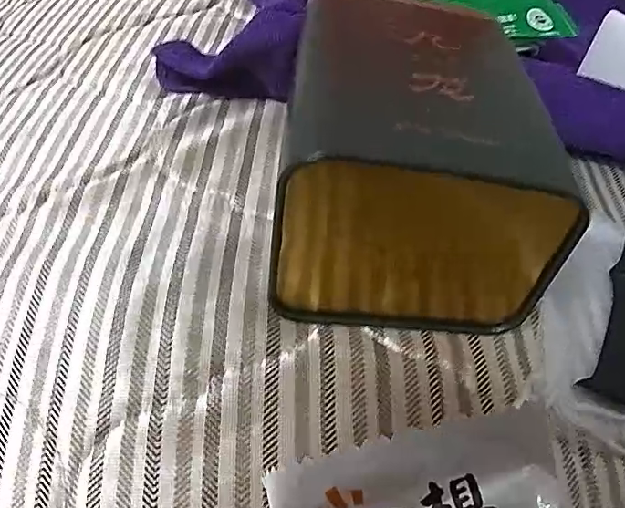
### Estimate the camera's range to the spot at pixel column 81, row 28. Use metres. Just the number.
0.302

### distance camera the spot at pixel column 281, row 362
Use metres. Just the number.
0.160

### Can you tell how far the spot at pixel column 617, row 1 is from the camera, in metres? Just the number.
0.379

